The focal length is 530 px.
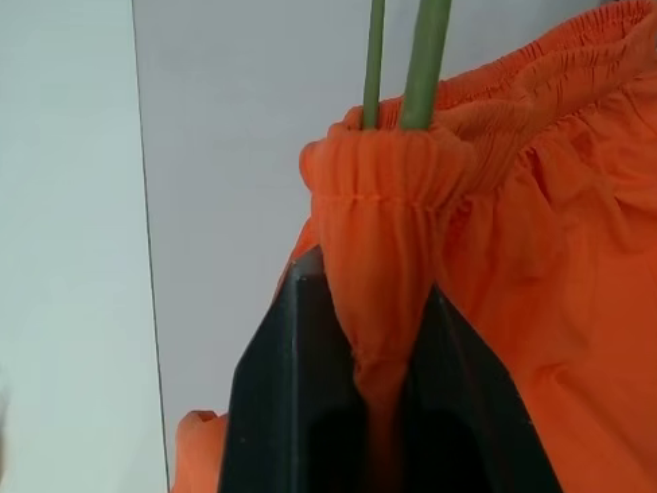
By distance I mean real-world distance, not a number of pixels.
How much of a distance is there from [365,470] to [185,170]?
32.5 centimetres

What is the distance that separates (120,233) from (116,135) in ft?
0.266

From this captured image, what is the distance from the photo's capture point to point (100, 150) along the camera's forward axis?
15.56 inches

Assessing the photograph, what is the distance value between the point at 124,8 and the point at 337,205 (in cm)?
44.3

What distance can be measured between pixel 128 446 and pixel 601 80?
312 millimetres

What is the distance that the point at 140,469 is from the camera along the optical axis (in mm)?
315

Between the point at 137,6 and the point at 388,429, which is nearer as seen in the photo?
the point at 388,429

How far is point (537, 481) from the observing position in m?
0.060

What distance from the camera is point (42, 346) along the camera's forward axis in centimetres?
36.6

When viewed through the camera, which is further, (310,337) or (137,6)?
(137,6)

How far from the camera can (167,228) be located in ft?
1.164

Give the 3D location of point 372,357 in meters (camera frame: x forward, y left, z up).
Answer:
(0.063, -0.005, -0.013)

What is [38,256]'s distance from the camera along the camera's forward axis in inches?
15.36

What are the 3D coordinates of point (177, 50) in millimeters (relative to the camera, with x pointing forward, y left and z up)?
(391, 115, 149)

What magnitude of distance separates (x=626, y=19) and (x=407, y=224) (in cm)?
15.2

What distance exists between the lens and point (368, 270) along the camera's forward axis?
6.3 centimetres

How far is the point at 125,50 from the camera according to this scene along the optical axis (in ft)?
1.351

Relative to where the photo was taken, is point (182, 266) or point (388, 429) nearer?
point (388, 429)

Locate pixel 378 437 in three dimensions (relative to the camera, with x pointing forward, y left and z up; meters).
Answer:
(0.064, -0.006, -0.023)

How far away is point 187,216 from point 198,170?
0.107 feet

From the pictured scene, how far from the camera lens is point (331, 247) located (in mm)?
65
